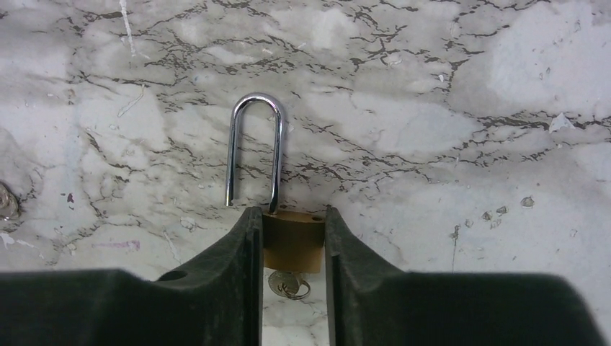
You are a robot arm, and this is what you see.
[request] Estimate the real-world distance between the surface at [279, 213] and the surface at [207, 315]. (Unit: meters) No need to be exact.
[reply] 0.09 m
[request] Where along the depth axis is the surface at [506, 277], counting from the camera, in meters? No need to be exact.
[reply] 0.03 m
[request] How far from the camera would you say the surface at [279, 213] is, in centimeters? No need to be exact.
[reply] 15 cm
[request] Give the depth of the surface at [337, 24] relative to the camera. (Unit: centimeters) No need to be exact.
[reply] 13 cm
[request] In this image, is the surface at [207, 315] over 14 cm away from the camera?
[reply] No
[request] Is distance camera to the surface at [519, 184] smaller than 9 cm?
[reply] No
